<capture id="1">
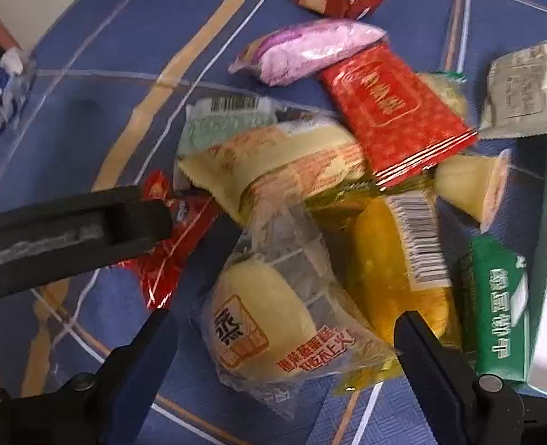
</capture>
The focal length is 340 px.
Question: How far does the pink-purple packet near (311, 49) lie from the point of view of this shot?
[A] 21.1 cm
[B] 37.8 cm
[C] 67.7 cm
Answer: A

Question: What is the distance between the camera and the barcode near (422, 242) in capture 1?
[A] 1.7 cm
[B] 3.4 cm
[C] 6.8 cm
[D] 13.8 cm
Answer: D

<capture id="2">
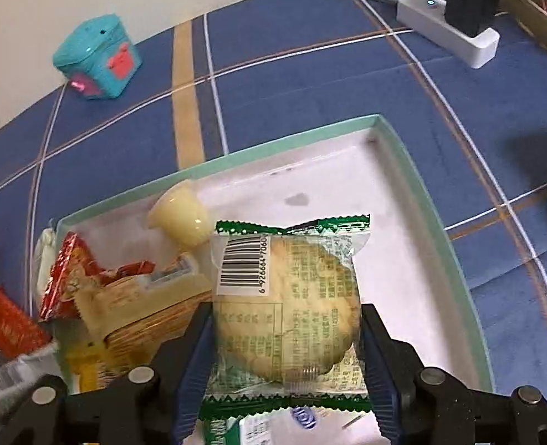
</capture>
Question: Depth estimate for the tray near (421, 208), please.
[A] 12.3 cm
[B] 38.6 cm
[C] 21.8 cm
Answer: C

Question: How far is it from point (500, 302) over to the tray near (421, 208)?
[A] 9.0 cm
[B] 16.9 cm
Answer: A

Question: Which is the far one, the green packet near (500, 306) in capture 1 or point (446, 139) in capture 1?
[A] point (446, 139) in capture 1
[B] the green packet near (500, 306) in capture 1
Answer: A

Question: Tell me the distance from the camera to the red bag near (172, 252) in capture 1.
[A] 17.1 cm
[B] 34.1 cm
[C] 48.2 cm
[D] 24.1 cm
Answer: A

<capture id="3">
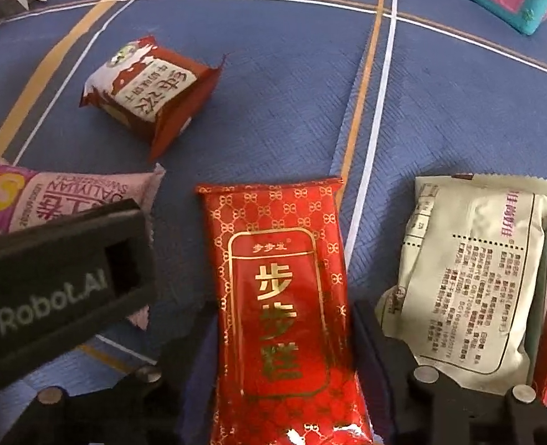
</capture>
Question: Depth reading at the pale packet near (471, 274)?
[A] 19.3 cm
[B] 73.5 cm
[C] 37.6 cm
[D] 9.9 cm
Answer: D

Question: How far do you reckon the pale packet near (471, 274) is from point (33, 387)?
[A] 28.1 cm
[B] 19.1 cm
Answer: B

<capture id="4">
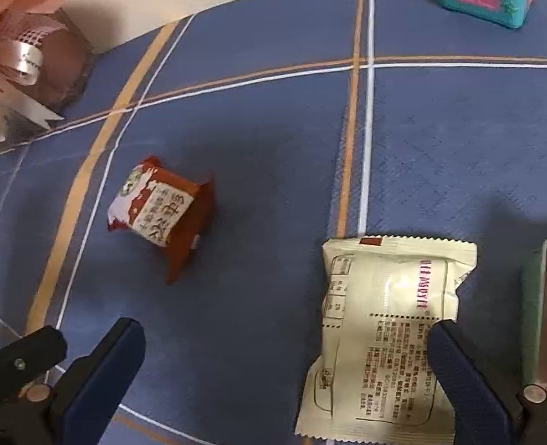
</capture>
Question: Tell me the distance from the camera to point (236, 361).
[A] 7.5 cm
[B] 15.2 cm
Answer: B

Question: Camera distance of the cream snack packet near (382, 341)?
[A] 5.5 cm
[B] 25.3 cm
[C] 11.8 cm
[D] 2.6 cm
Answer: C

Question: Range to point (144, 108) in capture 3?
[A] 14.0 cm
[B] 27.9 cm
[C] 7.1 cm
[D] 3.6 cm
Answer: A

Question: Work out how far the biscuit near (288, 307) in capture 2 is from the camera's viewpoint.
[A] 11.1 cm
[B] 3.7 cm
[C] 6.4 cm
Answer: A

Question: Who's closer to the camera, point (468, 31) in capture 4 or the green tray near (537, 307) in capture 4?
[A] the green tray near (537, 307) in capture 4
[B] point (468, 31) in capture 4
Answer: A

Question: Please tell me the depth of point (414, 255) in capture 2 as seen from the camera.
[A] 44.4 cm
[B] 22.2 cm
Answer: B

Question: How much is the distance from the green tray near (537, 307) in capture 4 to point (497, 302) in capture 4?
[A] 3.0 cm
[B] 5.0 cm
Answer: A

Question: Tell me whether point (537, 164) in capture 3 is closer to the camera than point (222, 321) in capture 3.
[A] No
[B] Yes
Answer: A

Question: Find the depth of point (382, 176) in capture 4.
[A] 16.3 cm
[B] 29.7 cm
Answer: A

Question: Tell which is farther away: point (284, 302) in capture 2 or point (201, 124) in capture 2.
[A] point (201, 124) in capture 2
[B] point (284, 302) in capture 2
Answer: A

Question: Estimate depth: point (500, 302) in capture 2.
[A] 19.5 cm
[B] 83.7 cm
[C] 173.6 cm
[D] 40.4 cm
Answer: A

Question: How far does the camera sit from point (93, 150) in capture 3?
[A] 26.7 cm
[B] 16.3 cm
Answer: B

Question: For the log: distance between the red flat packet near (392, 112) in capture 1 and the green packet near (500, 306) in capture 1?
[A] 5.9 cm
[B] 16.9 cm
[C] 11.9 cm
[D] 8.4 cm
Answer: C

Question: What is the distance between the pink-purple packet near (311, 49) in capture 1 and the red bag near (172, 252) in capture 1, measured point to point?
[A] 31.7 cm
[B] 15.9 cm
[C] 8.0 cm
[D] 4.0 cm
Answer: B

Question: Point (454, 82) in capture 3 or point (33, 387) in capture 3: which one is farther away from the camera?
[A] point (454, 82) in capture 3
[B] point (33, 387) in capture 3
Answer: A

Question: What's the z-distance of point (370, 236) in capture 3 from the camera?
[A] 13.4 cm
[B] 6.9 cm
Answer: A

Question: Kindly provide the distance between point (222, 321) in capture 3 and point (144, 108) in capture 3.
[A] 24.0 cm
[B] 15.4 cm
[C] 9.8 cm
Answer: C

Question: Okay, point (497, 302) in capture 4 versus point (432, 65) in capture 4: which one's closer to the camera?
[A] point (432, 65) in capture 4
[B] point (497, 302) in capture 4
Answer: B

